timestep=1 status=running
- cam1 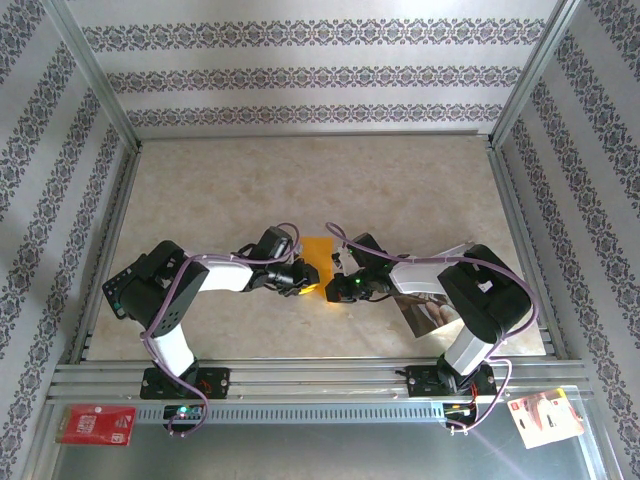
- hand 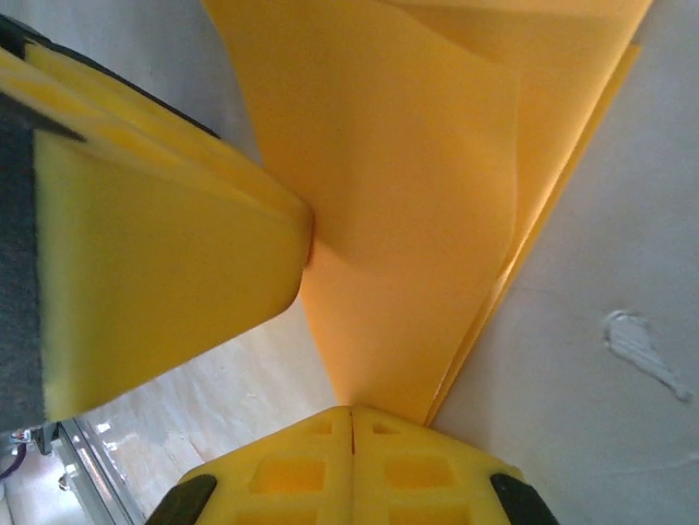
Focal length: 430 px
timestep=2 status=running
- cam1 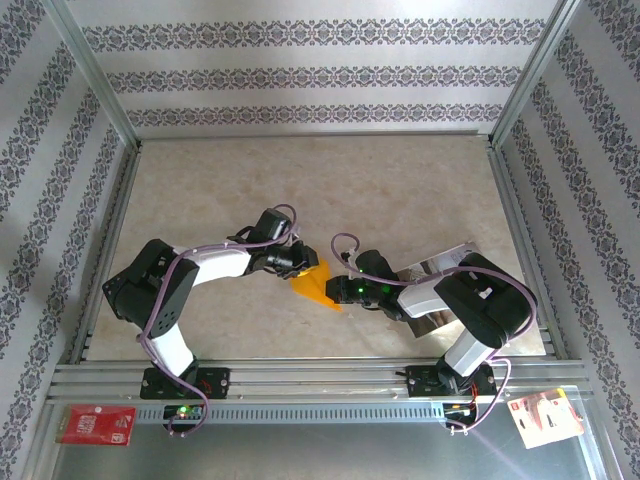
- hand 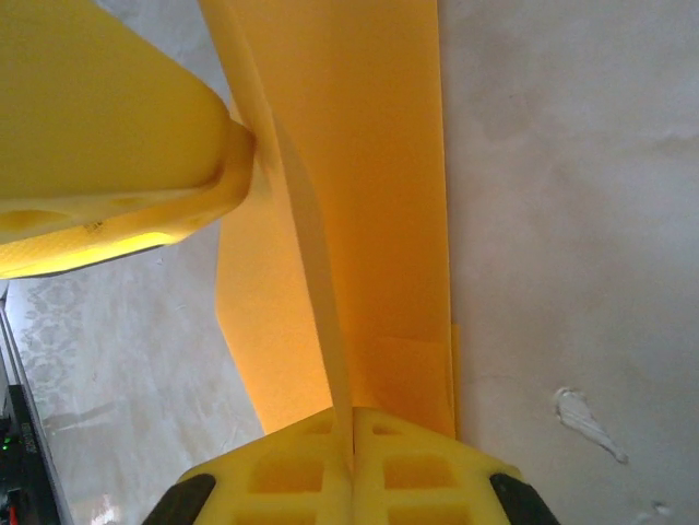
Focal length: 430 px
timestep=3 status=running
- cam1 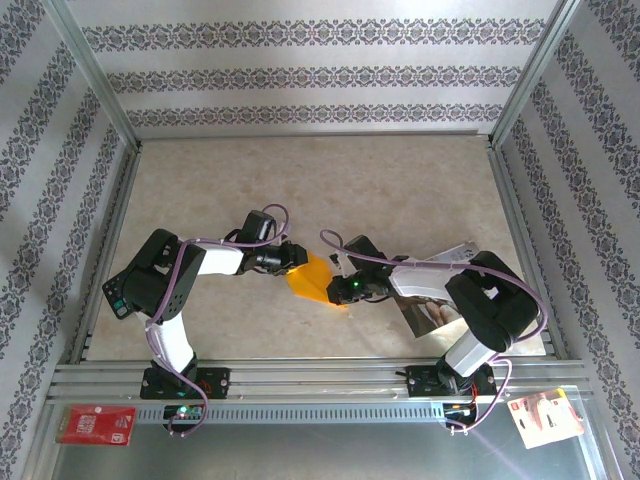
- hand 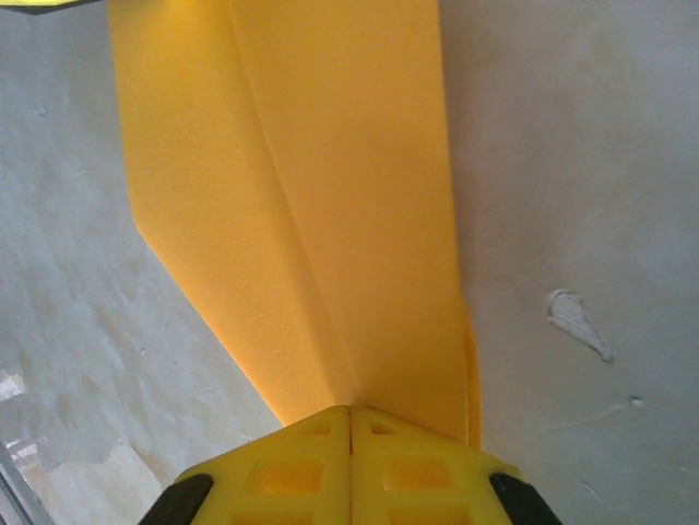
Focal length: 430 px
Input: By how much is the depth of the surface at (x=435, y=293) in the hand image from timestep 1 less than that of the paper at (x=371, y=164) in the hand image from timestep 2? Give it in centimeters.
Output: 2.7
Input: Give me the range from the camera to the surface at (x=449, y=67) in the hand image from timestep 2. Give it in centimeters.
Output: 9.4
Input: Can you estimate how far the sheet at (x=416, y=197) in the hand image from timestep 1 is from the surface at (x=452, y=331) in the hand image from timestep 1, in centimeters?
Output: 2.4
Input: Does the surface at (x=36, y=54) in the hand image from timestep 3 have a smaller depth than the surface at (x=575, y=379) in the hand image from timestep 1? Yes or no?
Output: No.
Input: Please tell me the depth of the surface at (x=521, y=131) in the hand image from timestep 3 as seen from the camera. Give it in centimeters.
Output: 6.9
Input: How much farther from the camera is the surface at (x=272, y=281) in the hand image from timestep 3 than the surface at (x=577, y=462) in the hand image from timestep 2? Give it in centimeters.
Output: 3.3
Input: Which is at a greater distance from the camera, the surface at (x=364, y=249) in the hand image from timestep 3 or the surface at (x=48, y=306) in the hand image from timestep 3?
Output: surface at (x=48, y=306) in the hand image from timestep 3
